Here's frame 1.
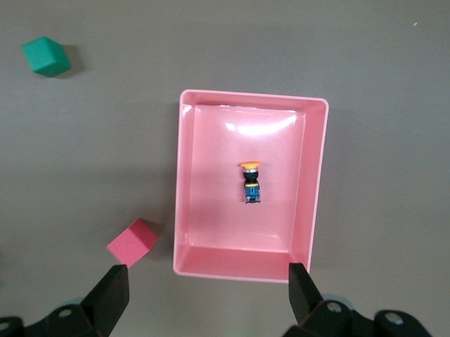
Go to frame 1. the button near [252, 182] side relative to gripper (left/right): Right.
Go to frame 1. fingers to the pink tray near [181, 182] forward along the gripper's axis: 324 mm.
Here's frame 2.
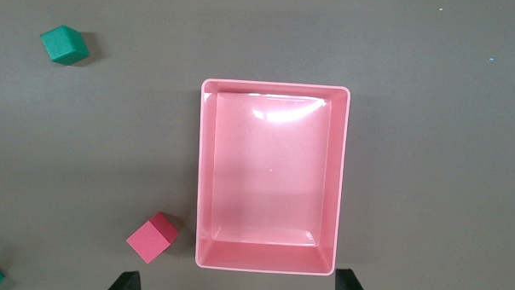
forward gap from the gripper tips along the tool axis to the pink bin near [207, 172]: 439 mm.
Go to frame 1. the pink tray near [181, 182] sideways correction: 67 mm left.
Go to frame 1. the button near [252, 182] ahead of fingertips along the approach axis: 355 mm.
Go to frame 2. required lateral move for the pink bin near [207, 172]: Left.
